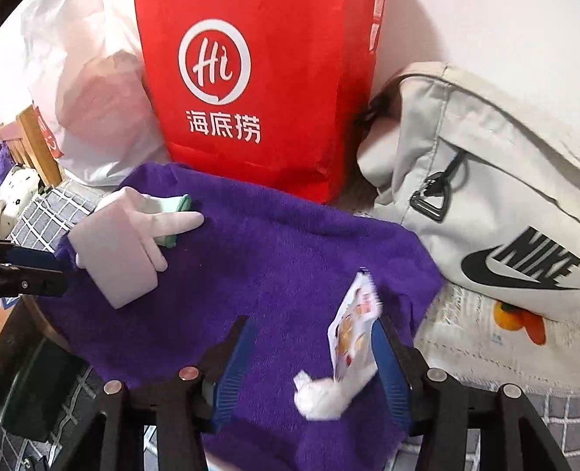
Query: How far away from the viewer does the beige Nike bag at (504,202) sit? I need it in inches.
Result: 6.0 in
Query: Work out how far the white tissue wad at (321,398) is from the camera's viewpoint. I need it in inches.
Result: 5.9 in
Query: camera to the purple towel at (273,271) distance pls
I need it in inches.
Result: 9.2 in
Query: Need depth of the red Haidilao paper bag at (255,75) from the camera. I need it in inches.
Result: 7.5 in
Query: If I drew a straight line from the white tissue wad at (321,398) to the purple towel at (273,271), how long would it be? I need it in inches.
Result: 4.6 in
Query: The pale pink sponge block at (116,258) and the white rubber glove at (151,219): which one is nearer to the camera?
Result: the pale pink sponge block
